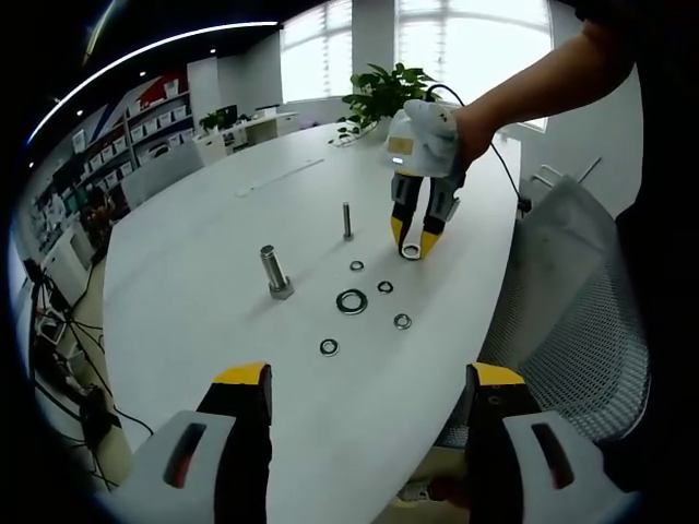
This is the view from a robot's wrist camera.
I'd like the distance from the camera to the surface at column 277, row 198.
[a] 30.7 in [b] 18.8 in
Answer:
[b] 18.8 in
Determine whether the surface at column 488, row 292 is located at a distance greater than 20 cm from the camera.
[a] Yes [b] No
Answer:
[a] Yes
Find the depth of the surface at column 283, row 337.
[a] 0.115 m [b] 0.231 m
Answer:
[b] 0.231 m
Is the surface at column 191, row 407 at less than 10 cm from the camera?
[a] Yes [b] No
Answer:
[b] No
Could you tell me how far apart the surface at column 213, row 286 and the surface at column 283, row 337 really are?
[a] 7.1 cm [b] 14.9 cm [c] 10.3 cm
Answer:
[b] 14.9 cm
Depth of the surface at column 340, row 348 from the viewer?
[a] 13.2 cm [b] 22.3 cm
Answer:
[b] 22.3 cm
